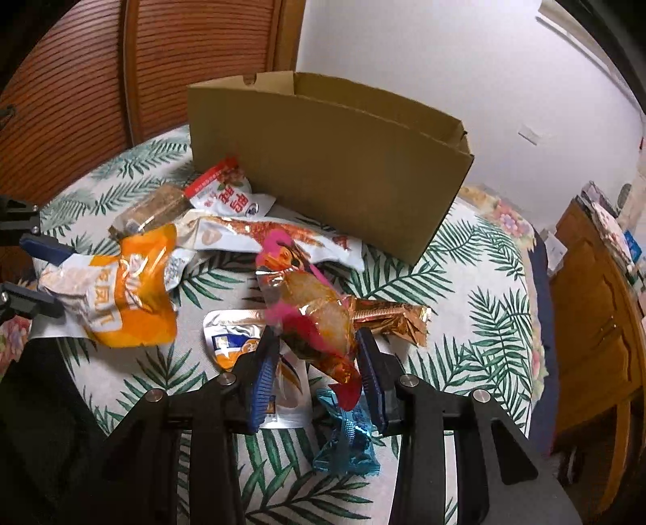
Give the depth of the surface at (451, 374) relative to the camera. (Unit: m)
0.161 m
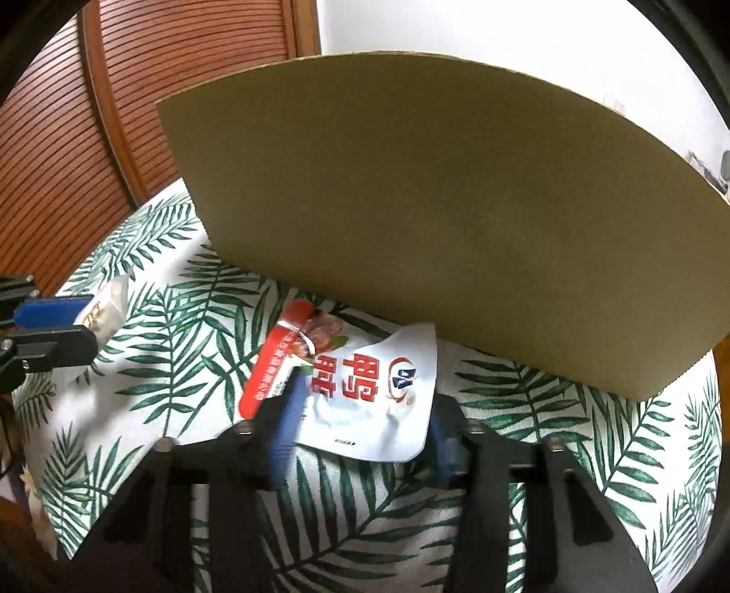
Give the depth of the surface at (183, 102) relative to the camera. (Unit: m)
0.081 m
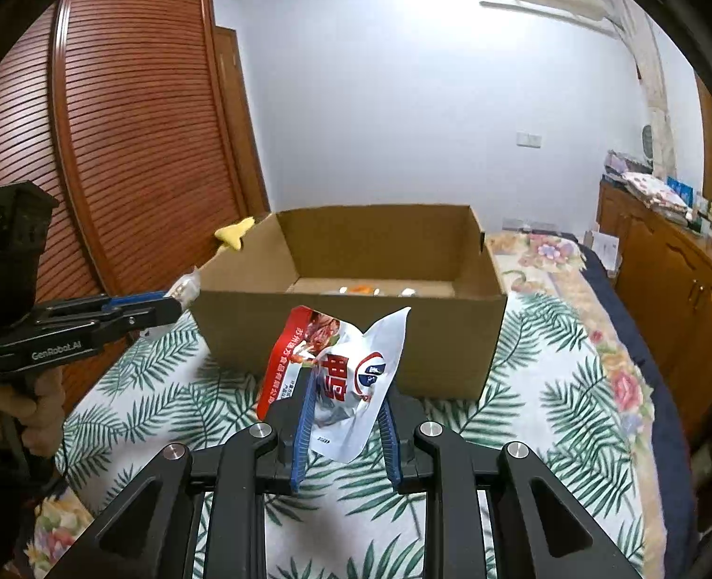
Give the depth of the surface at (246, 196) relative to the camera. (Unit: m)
1.184 m
